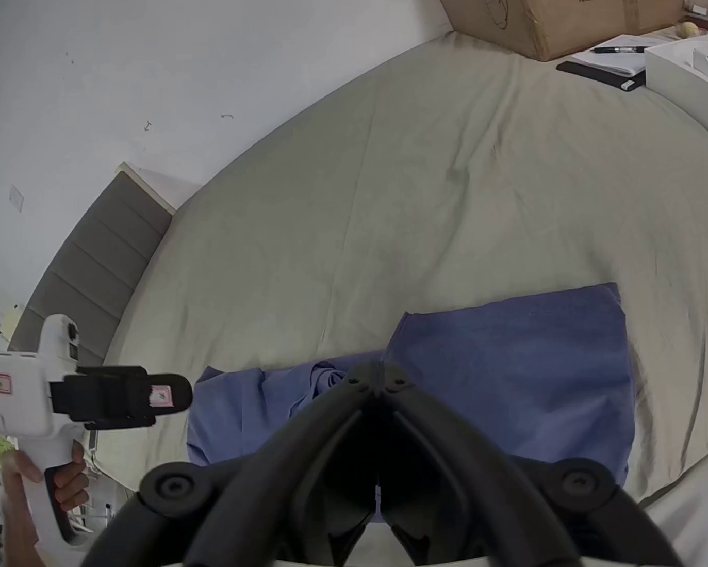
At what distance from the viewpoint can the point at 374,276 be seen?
321 mm

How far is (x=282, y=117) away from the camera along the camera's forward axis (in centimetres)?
100.5

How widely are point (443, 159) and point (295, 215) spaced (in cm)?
26.5

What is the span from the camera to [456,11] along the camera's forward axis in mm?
596

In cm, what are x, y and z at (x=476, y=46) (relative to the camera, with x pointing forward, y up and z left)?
(53.7, 59.8, -31.0)

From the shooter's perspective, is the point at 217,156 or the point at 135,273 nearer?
the point at 135,273

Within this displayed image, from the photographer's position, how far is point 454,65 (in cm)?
52.6

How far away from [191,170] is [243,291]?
1.047m

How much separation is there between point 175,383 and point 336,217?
30.3 cm

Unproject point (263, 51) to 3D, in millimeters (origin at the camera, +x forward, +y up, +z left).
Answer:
(795, 812, 346)

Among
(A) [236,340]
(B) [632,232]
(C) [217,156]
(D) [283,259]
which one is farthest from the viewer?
(C) [217,156]

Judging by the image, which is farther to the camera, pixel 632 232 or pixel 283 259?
pixel 283 259

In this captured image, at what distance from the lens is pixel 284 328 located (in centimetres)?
35.4

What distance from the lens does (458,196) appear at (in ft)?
1.023

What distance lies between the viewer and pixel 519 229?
24.9cm

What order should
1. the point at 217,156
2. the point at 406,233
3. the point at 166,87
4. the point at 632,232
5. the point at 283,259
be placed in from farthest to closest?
the point at 217,156 > the point at 166,87 > the point at 283,259 > the point at 406,233 > the point at 632,232

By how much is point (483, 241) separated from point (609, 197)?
0.461ft

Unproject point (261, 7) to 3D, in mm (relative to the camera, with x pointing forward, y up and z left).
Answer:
(663, 918, 345)

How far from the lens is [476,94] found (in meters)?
0.409

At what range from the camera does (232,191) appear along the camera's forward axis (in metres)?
0.810

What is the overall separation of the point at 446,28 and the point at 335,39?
1.338 ft

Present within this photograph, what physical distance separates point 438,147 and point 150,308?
0.806m

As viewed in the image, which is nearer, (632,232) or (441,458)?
(441,458)
